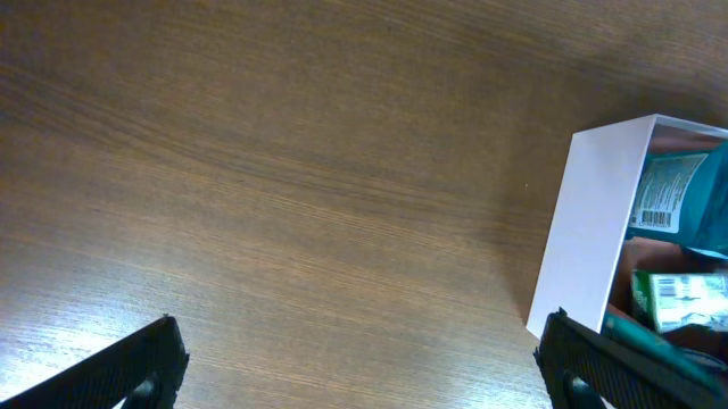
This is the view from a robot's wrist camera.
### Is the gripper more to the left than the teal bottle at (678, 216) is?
Yep.

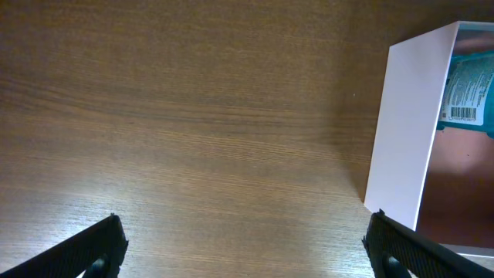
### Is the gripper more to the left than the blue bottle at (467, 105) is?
Yep.

